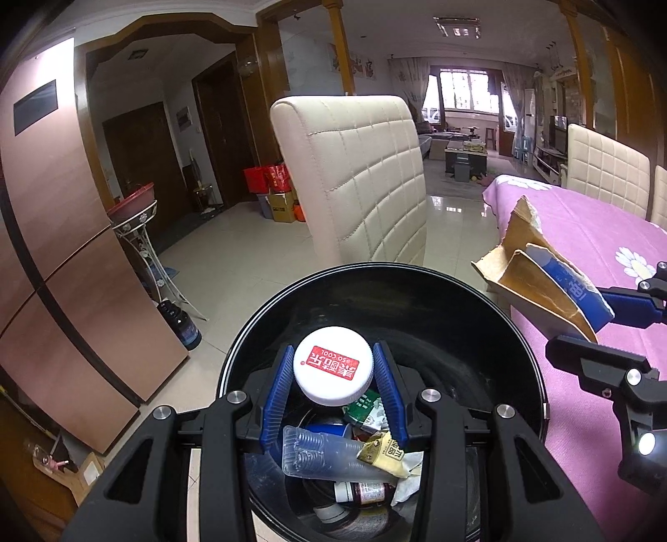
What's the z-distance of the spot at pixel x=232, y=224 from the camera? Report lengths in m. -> 2.734 m
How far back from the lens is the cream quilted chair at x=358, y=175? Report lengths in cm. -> 32.1 cm
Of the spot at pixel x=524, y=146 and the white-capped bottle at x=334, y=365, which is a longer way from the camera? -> The spot at pixel x=524, y=146
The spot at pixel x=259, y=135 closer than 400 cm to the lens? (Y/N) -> Y
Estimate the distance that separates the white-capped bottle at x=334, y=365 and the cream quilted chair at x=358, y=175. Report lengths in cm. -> 27.7 cm
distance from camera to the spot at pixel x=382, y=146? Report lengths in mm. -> 383 mm
